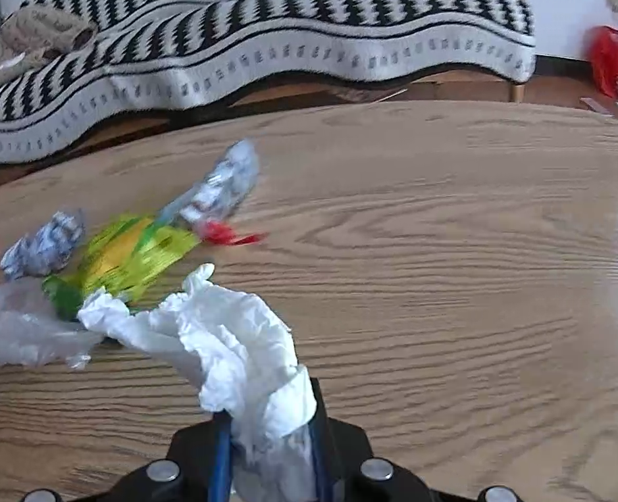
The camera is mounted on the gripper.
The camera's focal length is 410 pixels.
Input: Locate a silver packet with one point.
Output: <229, 181>
Input: Roughly how far is the spot at pixel <312, 51> from the crumpled blue-white wrapper @ <42, 246> in the actual scene in centimetres? Tell me briefly.
Output: Estimated: 74.7cm.
Input: Could you estimate how far the green snack wrapper is from the camera in centimetres? Tell me briefly.
Output: 21.9cm, roughly.
